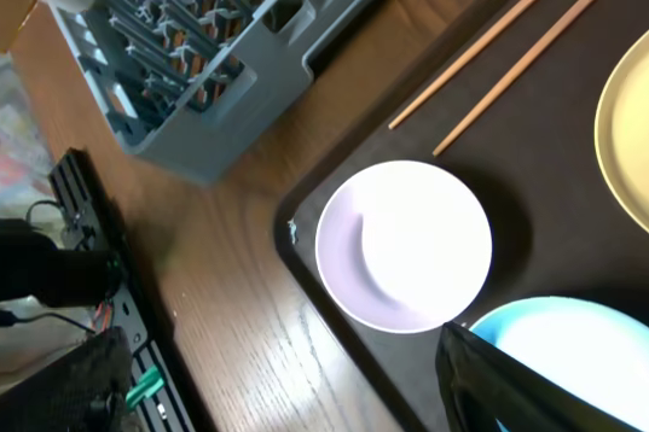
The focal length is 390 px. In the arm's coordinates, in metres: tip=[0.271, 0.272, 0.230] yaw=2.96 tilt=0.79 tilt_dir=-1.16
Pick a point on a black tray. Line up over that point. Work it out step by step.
Black tray: at (575, 251)
Where the gripper would land: (420, 318)
Offset right in the picture ≈ 0.096 m
Offset up in the picture ≈ 0.045 m
Picture right, in the arm's axes = (cos(yaw), sin(yaw)) = (cos(2.96), sin(2.96)) = (-0.984, 0.181)
Picture up, in the arm's axes = (-sin(yaw), cos(yaw)) = (-0.181, -0.984)
Move = offset right × picture right + offset up × picture up = 0.096 × (-0.984, 0.181) + 0.045 × (-0.181, -0.984) = (-0.103, -0.027) m
Goal = tip + move = (0.271, 0.272) + (-0.103, -0.027) = (0.168, 0.245) m
Distance to move = √((-0.103)² + (-0.027)²) = 0.106 m
Lined up before moving (within 0.02 m)? 0.106 ≥ 0.02, so no
